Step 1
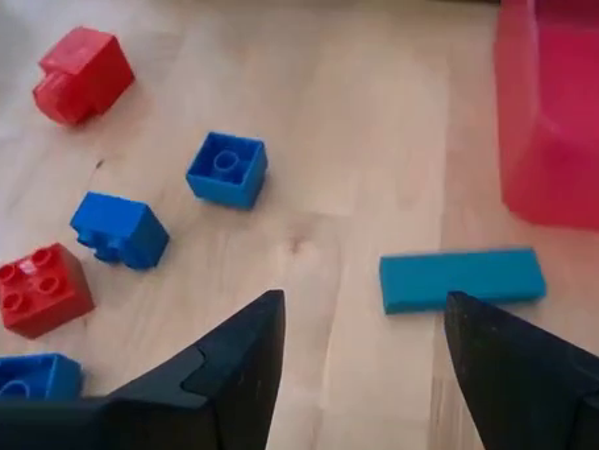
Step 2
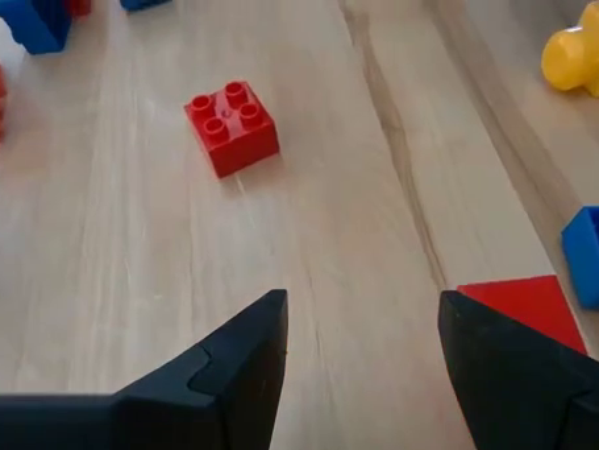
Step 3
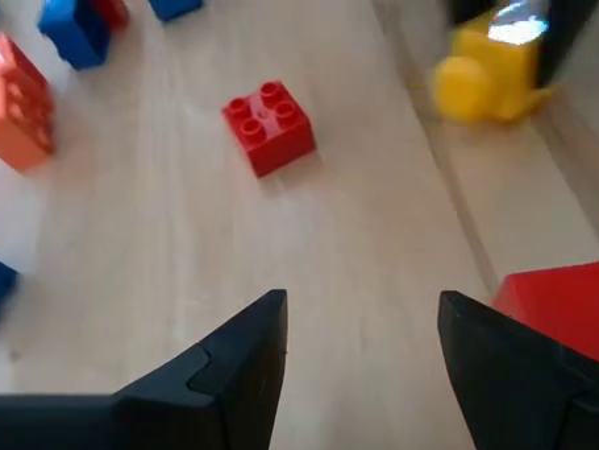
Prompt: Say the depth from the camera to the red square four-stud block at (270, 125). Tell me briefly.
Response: It's about 18.6 centimeters away.

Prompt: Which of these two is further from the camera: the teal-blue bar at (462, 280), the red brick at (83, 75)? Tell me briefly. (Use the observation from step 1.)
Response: Farther: the red brick

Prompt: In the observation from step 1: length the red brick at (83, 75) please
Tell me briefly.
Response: I make the red brick at (83, 75) about 6.2 centimeters.

